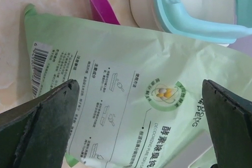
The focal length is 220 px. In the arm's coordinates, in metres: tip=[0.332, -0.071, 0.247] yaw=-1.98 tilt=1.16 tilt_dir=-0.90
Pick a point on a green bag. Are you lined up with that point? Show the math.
Green bag: pixel (134, 82)
Spot straight below the gripper: (39, 79)
Gap right in the image: about 0.073 m
Gap up in the image: about -0.003 m
Image right, in the arm's axes = (cos(yaw), sin(yaw)) = (cos(-1.98), sin(-1.98)) = (-0.398, -0.917)
Image up, in the arm's axes = (-sin(yaw), cos(yaw)) = (0.917, -0.398)
Move = gap right * image right + gap up * image up = 0.073 * (-0.398, -0.917) + (-0.003) * (0.917, -0.398) = (-0.032, -0.066) m
Goal = tip + move = (0.332, -0.071) + (-0.032, -0.066) = (0.300, -0.137) m
Distance to move = sqrt((-0.032)^2 + (-0.066)^2) = 0.073 m
Lined up (within 0.02 m)? 0.073 >= 0.02, so no
